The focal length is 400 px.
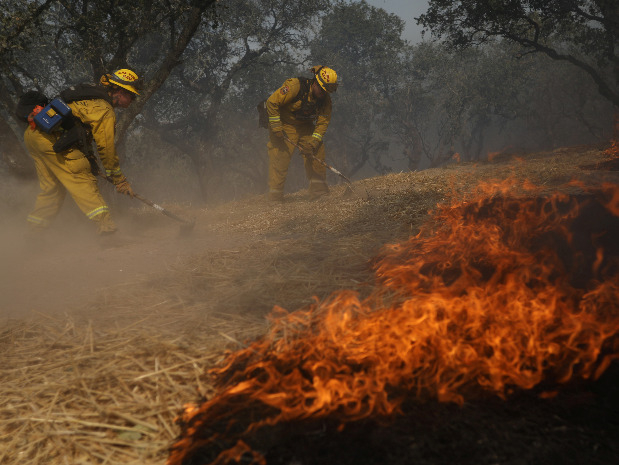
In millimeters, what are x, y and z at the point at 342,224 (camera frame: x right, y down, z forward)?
(405, -92, 4775)

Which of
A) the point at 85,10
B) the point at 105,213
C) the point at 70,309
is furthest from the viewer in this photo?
the point at 85,10

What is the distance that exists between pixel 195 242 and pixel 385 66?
18771mm

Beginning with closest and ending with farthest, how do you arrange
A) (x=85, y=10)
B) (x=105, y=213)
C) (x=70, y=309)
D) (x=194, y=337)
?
(x=194, y=337) < (x=70, y=309) < (x=105, y=213) < (x=85, y=10)

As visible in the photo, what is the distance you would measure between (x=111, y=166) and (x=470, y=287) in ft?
14.9

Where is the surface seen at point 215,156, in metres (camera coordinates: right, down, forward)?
(-5.19, -4.22, 22.25)

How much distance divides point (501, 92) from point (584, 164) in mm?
15985

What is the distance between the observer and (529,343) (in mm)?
1901

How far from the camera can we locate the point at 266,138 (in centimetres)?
2188

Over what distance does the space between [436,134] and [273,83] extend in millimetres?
25375

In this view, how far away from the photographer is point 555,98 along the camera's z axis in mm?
21591

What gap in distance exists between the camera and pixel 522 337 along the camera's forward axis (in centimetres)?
196

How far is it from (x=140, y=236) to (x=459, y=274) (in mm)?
4489

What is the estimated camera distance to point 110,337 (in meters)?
2.40

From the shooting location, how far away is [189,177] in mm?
27816

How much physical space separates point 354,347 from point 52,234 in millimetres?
5655

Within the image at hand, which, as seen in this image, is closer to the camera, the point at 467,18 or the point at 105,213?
the point at 105,213

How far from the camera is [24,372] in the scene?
2.16 m

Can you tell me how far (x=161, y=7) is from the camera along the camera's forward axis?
8223mm

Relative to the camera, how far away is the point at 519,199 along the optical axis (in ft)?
15.7

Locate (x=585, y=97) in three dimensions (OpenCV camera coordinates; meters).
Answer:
(13.61, -6.68, 19.20)

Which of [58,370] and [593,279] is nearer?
[58,370]

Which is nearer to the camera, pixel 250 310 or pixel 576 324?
pixel 576 324
